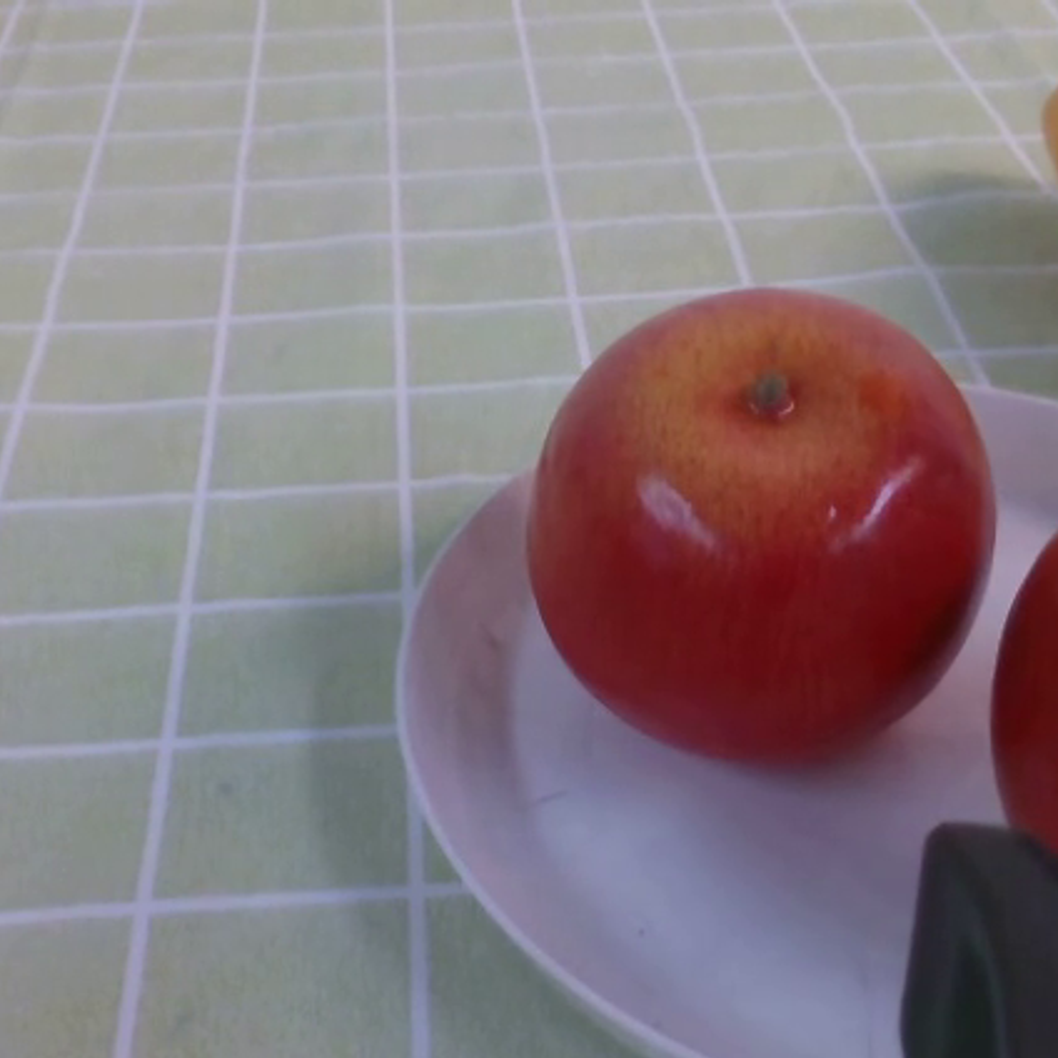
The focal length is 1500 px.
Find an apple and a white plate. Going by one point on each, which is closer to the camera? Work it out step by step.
Apple: pixel (762, 517), depth: about 23.2 cm
White plate: pixel (717, 909), depth: about 25.8 cm
Compare the depths: 23.2 < 25.8
Closer: apple
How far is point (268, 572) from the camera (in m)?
0.335
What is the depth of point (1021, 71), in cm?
50.9
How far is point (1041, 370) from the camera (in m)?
0.378
